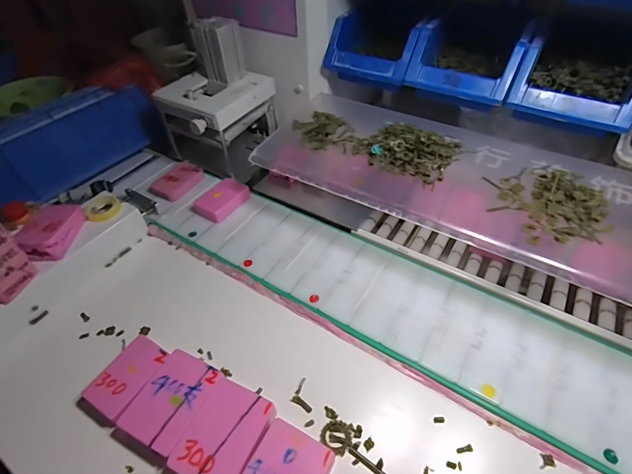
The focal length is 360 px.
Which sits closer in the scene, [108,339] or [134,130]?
[108,339]

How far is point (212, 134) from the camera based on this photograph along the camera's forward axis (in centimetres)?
51.3

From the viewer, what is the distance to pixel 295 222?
0.487 metres

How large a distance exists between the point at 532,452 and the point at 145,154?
663 mm

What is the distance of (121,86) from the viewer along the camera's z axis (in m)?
0.549

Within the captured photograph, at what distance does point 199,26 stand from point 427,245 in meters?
0.441

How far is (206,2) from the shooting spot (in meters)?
0.561

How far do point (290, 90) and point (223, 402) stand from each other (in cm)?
45.0

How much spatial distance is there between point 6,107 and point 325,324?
59.9cm

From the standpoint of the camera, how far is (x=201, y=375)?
0.337 m

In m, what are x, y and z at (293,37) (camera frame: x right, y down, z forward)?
(-0.032, -0.285, 0.518)

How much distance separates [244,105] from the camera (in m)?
0.514

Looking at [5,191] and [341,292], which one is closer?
[341,292]

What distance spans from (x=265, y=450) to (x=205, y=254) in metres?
0.245

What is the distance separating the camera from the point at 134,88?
22.11 inches

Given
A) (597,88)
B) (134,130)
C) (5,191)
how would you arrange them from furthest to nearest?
(134,130), (5,191), (597,88)

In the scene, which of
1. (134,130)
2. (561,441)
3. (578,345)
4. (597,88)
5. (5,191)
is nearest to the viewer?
(561,441)

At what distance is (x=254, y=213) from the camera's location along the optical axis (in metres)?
0.500

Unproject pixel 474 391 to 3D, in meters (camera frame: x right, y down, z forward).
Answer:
(0.145, 0.142, 0.333)

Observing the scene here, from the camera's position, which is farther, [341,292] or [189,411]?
[341,292]

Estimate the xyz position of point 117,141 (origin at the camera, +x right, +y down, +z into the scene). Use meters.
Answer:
(-0.324, -0.155, 0.591)

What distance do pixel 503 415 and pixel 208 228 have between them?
1.271 ft

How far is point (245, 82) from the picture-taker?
0.535 m
